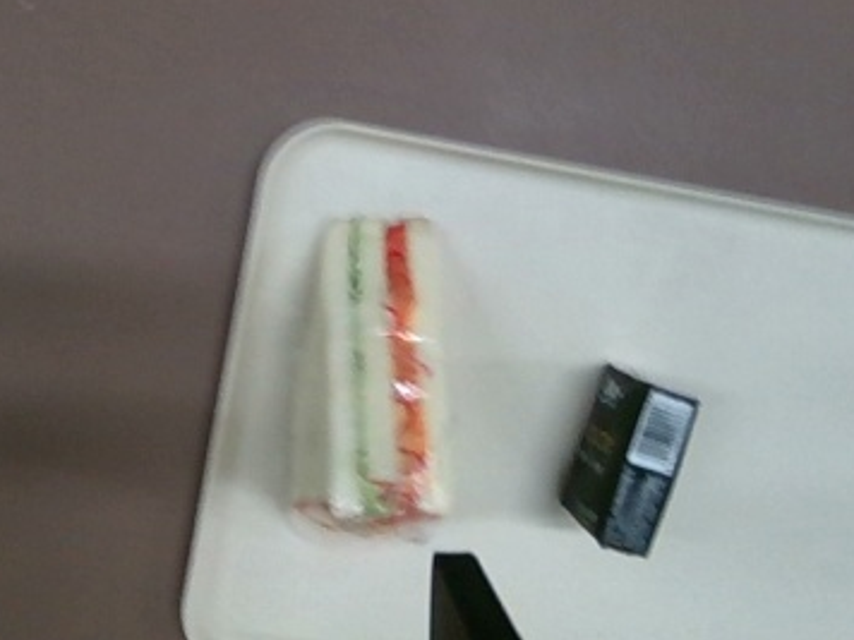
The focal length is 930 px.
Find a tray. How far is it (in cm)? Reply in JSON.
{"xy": [848, 348], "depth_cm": 45.6}
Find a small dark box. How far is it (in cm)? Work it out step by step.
Position in the image: (622, 471)
Opposite edges: (599, 540), (652, 386)
Size in pixels = √((652 − 599)² + (540 − 386)²) = 163 px
Real size ≈ 7.0 cm
Depth = focal length × real size / size in pixels = 930 × 7.0 / 163 = 39.9 cm
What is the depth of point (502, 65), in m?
0.45
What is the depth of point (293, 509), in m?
0.44
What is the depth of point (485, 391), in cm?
44.7
